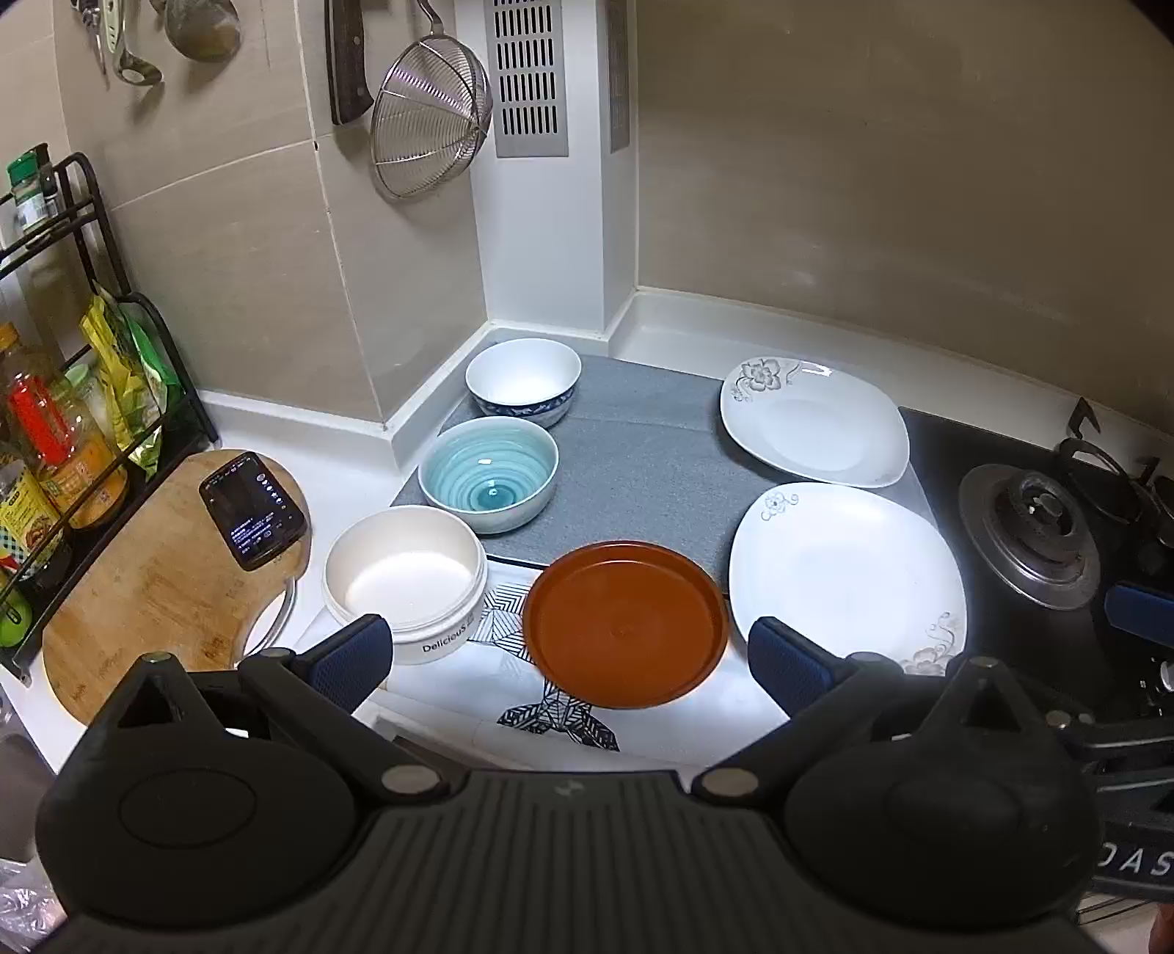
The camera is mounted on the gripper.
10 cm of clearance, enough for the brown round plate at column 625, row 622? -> No
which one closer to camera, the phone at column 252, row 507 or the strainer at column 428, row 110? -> That's the strainer.
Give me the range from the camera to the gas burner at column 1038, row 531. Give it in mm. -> Somewhere near 387 mm.
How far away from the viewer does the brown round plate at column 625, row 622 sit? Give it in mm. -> Approximately 382 mm.
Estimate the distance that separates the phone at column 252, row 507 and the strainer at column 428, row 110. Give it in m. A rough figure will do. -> Roughly 0.37 m.
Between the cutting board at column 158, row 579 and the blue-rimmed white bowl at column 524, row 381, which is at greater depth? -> I think the blue-rimmed white bowl.
